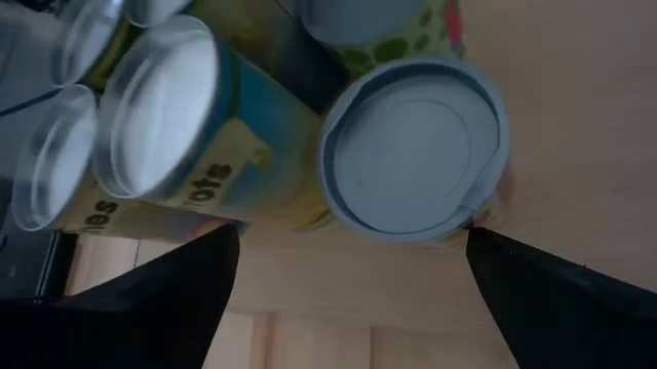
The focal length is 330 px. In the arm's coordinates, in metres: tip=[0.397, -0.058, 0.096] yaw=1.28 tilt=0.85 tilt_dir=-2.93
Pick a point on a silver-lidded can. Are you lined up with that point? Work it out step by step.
Silver-lidded can: pixel (60, 200)
Where the gripper would land, going straight down: (410, 266)
Gap right in the picture ≈ -0.114 m
Gap up in the picture ≈ 0.021 m
Picture right, in the arm's axes = (cos(yaw), sin(yaw)) = (cos(1.28), sin(1.28)) = (0.287, 0.958)
Picture up, in the arm's axes = (-sin(yaw), cos(yaw)) = (-0.958, 0.287)
Move = gap right × picture right + gap up × picture up = -0.114 × (0.287, 0.958) + 0.021 × (-0.958, 0.287) = (-0.053, -0.103) m
New position = tip + move = (0.397, -0.058) + (-0.053, -0.103) = (0.344, -0.161) m
Distance to move = √((-0.053)² + (-0.103)²) = 0.116 m
Lined up (within 0.02 m)? 0.116 ≥ 0.02, so no
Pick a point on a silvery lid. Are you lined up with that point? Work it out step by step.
Silvery lid: pixel (55, 154)
Where the gripper would land, going straight down: (410, 266)
Gap right in the picture ≈ -0.127 m
Gap up in the picture ≈ 0.045 m
Picture right, in the arm's axes = (cos(yaw), sin(yaw)) = (cos(1.28), sin(1.28)) = (0.287, 0.958)
Picture up, in the arm's axes = (-sin(yaw), cos(yaw)) = (-0.958, 0.287)
Move = gap right × picture right + gap up × picture up = -0.127 × (0.287, 0.958) + 0.045 × (-0.958, 0.287) = (-0.080, -0.109) m
New position = tip + move = (0.397, -0.058) + (-0.080, -0.109) = (0.317, -0.167) m
Distance to move = √((-0.080)² + (-0.109)²) = 0.135 m
Lined up (within 0.02 m)? 0.135 ≥ 0.02, so no
